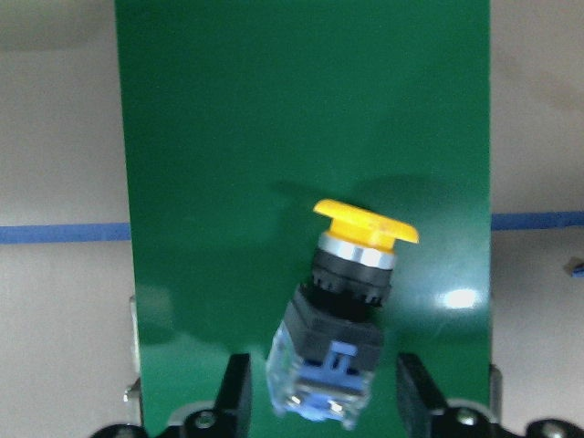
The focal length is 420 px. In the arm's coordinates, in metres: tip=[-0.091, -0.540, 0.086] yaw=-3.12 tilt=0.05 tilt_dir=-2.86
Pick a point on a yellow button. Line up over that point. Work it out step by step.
Yellow button: pixel (343, 319)
Going straight down, the gripper lands at: (327, 372)
Offset right in the image ≈ 0.005 m
Offset up in the image ≈ 0.022 m
Image right, in the arm's axes = (cos(yaw), sin(yaw)) = (cos(-3.12), sin(-3.12)) = (-1.000, -0.022)
Image up, in the arm's axes = (-sin(yaw), cos(yaw)) = (0.022, -1.000)
Move = offset right × image right + offset up × image up = 0.005 × (-1.000, -0.022) + 0.022 × (0.022, -1.000) = (-0.005, -0.022) m
Target = tip + move = (-0.091, -0.540) + (-0.005, -0.022) = (-0.096, -0.562) m
Length of the move = √((-0.005)² + (-0.022)²) = 0.023 m
Already lined up (within 0.02 m)? 0.023 ≥ 0.02, so no
